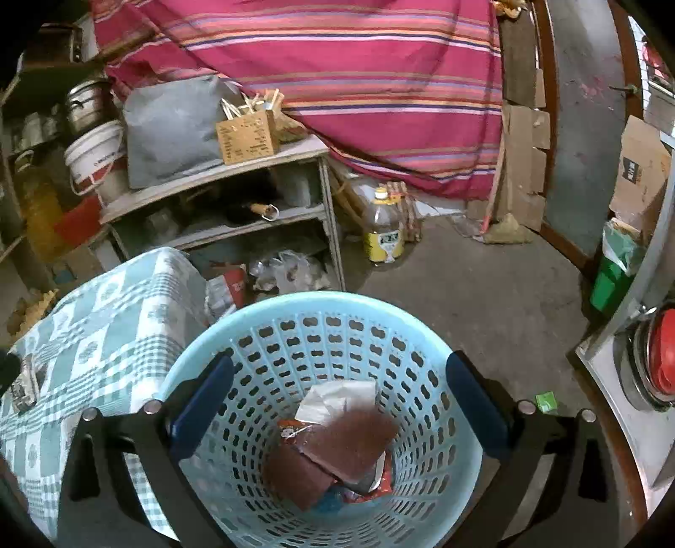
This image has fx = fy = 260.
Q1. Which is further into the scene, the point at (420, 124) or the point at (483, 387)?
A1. point at (420, 124)

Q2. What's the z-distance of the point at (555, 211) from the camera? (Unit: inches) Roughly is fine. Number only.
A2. 39

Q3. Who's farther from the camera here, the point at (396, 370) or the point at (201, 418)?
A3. point at (396, 370)

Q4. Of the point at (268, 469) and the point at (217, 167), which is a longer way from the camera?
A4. point at (217, 167)

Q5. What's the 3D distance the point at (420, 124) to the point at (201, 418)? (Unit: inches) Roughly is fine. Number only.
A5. 47

